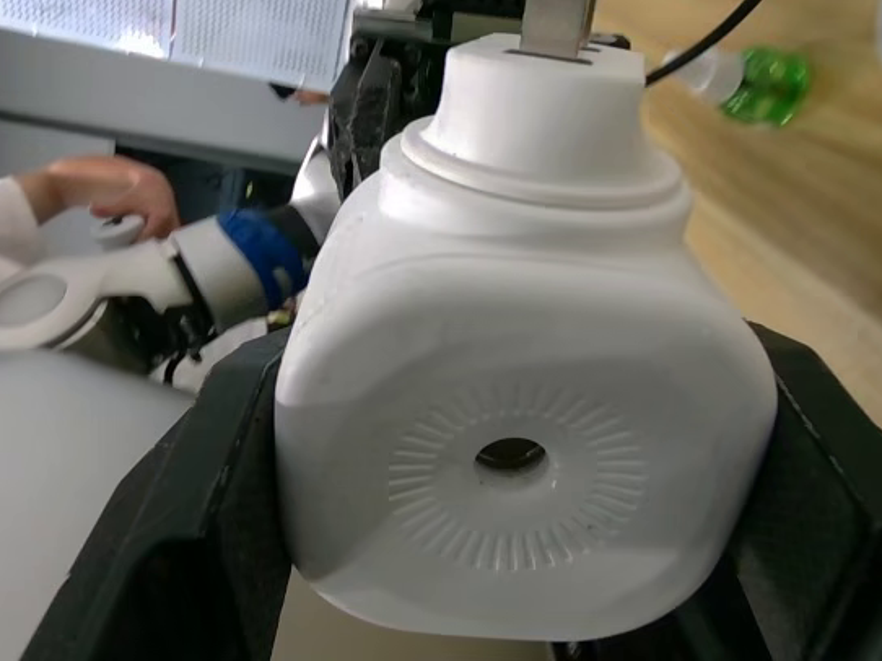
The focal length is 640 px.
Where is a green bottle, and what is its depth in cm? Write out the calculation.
Pixel: (760, 83)
Edge pixels: (677, 75), (806, 91)
Span in the image = √((806 − 677)² + (91 − 75)²) = 130 px
Real span ≈ 7.0 cm
Depth = focal length × real span / span in the image = 640 × 7.0 / 130 = 34.5 cm
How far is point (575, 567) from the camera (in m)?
0.081
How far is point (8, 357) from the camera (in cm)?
27.1
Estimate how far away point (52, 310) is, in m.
0.302
